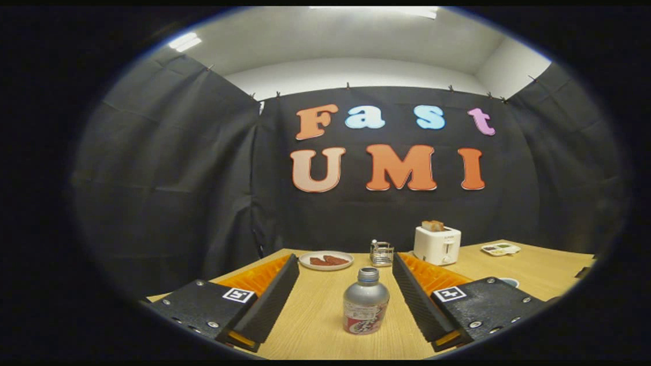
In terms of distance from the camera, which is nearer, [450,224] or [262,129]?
[450,224]

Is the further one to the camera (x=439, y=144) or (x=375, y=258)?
(x=439, y=144)

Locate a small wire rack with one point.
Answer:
[381, 253]

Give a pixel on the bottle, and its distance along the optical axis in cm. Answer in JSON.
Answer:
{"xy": [365, 302], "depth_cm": 22.1}

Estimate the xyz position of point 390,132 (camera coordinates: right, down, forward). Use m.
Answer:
(0.348, -0.318, 0.955)

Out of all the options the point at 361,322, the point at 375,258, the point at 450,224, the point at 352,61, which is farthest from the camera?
the point at 352,61

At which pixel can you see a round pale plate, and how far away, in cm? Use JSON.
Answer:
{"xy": [326, 260], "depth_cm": 69.4}

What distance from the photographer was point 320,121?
109.5 centimetres

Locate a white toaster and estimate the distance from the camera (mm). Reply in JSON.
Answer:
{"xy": [438, 244], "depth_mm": 517}

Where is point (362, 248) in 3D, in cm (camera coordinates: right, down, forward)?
(19.0, 39.2, 91.4)

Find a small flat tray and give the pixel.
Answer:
[500,249]

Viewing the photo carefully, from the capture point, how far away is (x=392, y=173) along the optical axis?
36.22 inches

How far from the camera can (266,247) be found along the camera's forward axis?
1036mm

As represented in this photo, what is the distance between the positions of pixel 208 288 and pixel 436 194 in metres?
0.98

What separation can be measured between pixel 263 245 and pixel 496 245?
4.190ft

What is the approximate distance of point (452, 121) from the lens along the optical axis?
0.85 metres

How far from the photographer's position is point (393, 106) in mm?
971

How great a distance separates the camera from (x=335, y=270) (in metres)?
0.60

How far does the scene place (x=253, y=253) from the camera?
3.255 feet

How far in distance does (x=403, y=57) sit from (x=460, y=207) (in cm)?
169.1

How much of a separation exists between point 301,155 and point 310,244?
0.58 meters

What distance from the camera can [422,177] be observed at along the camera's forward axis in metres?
0.87
